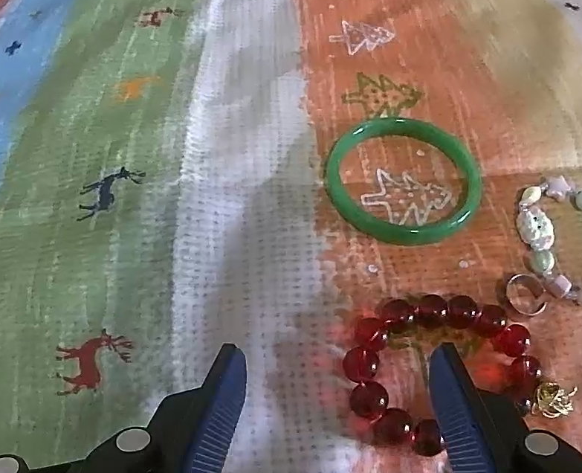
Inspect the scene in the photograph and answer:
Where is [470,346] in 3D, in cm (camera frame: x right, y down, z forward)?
(7.0, 4.4, 16.6)

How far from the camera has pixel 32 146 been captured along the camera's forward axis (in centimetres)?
23.7

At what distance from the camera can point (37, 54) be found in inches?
11.46

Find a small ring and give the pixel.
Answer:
[526,293]

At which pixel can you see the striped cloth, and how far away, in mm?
(106, 126), 238 mm

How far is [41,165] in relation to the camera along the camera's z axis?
0.227 m

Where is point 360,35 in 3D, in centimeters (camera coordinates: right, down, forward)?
(4.3, -13.1, 27.4)

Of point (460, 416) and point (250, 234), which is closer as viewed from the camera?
point (460, 416)

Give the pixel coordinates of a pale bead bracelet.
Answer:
(560, 237)

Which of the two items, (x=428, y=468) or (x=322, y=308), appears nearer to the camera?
(x=428, y=468)

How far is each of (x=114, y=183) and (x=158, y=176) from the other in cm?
2.3

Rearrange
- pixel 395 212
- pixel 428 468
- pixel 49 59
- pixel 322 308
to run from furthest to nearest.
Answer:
1. pixel 49 59
2. pixel 395 212
3. pixel 322 308
4. pixel 428 468

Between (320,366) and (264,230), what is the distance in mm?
65

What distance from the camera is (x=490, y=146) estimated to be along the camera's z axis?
8.62 inches

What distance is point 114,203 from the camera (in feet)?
0.683

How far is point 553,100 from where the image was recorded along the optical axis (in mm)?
235

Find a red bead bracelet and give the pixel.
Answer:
(369,400)

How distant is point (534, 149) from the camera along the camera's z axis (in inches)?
8.49

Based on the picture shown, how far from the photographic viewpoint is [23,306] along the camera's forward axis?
0.598ft

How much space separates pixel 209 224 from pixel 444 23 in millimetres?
217

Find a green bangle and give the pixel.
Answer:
[403,183]

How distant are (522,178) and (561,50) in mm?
138
